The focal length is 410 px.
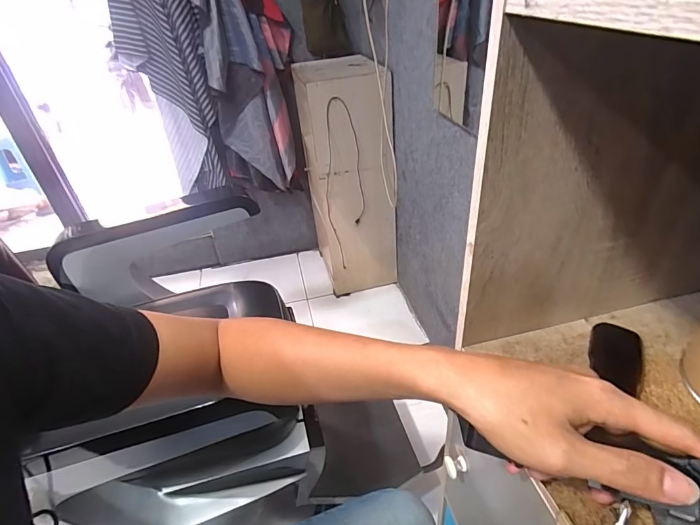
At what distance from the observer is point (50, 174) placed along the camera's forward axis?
5.575ft

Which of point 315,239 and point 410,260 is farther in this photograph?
point 315,239

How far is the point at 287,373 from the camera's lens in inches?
14.56

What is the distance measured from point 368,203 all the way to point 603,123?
4.335ft

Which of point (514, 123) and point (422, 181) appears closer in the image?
point (514, 123)

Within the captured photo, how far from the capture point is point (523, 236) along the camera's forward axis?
0.335 meters

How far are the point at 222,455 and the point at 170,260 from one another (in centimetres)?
147.9

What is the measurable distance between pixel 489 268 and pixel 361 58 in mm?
1476

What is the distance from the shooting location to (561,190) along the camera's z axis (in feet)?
1.033

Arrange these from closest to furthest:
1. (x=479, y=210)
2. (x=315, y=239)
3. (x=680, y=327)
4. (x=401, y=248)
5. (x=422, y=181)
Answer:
1. (x=479, y=210)
2. (x=680, y=327)
3. (x=422, y=181)
4. (x=401, y=248)
5. (x=315, y=239)

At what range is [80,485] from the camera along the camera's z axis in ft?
1.640

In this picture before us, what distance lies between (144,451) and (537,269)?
1.615ft

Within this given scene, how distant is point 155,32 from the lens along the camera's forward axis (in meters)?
1.344

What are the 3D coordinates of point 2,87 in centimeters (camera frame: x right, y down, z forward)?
(-123.2, -62.0, 143.8)

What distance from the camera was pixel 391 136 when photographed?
4.754 feet

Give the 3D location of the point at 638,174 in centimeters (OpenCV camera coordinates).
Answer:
(23.2, -7.1, 32.7)

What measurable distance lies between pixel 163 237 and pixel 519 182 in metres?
0.859

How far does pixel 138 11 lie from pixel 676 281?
1.581 meters

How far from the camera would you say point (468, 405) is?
10.59 inches

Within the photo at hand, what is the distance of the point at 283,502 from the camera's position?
1.006 m

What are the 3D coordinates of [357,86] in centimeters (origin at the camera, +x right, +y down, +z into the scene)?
(2.7, -60.6, 139.5)

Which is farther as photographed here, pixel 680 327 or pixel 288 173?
pixel 288 173

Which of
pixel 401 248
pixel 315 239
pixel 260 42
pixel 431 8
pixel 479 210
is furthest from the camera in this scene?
pixel 315 239
